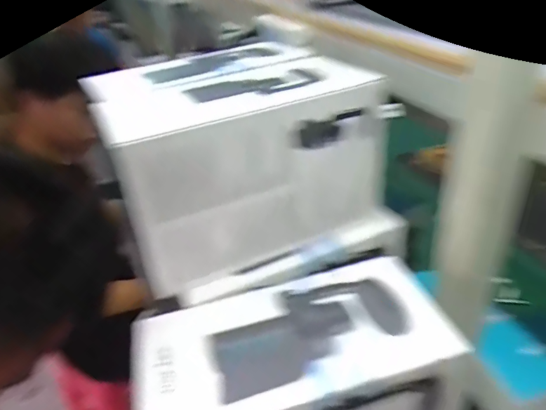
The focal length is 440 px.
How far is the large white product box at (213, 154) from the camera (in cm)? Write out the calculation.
Endpoints: (115, 174), (385, 82)
Real span ~ 28.1 cm
Span in pixels = sqrt((385 - 115)**2 + (174 - 82)**2) = 285 px
Distance = focal length * real span / span in pixels = 440 * 28.1 / 285 = 43.4 cm
